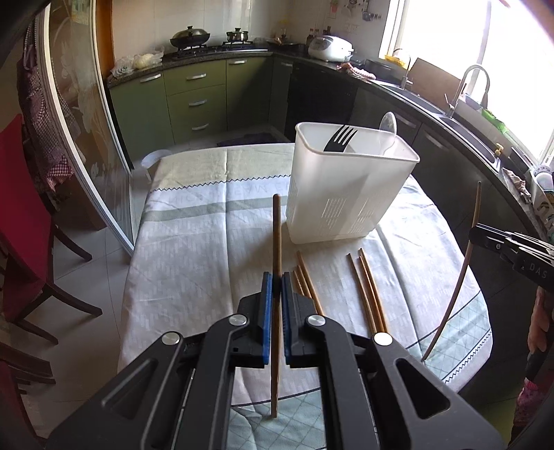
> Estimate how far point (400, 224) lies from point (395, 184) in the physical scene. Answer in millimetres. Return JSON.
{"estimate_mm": 157}
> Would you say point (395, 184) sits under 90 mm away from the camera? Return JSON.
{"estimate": false}
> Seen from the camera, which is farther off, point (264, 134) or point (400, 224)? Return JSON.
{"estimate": "point (264, 134)"}
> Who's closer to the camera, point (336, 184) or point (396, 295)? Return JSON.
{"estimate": "point (336, 184)"}
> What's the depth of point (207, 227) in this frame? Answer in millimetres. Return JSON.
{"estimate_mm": 309}
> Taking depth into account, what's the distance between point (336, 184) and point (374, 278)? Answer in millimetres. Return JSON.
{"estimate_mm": 157}
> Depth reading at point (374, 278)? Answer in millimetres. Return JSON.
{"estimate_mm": 277}
